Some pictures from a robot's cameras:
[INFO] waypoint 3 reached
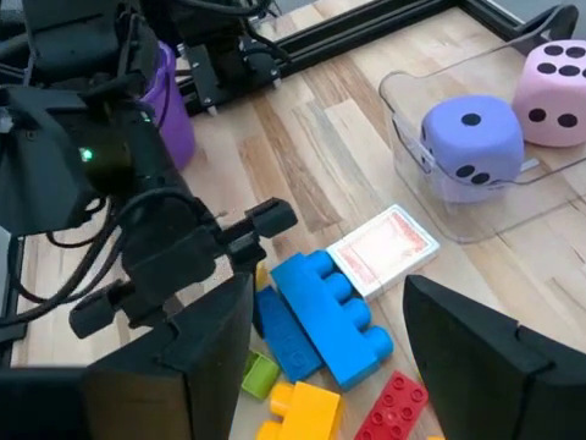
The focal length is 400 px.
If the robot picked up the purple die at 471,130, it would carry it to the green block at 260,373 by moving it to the left in the frame.
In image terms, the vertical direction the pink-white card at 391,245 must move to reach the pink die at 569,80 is up.
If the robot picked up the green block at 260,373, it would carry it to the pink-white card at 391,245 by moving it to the right in the frame.
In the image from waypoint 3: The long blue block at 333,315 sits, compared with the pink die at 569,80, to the left in the photo.
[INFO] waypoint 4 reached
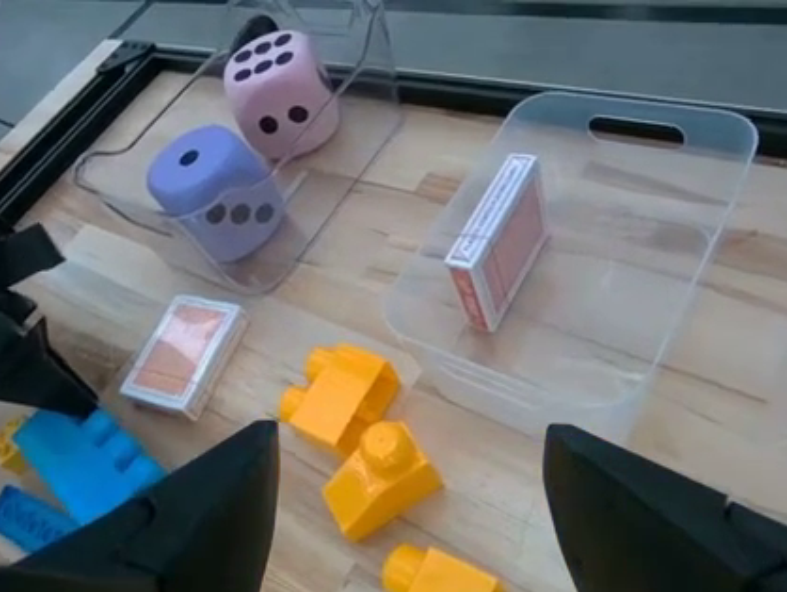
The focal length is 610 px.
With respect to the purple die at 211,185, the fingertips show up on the right side of the frame.
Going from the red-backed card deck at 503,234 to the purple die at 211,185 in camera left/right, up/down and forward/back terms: 196 mm to the left, 52 mm up and 89 mm forward.
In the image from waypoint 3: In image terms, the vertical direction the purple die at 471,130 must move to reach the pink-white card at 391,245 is down.
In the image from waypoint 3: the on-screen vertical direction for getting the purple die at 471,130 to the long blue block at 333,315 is down
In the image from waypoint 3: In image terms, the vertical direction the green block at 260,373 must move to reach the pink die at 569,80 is up.
